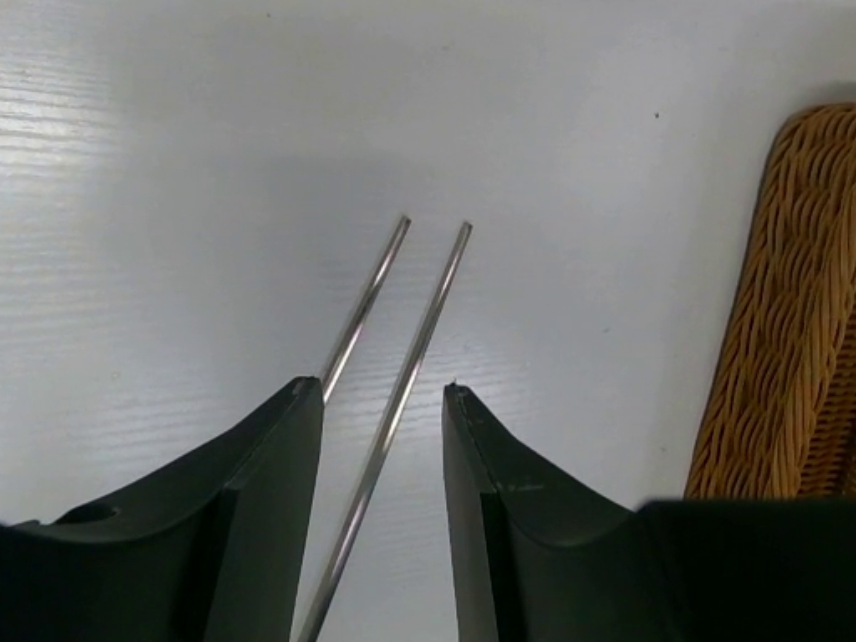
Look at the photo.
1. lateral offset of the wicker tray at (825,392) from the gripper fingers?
Right: 19.1 centimetres
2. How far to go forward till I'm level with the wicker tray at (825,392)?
7.7 centimetres
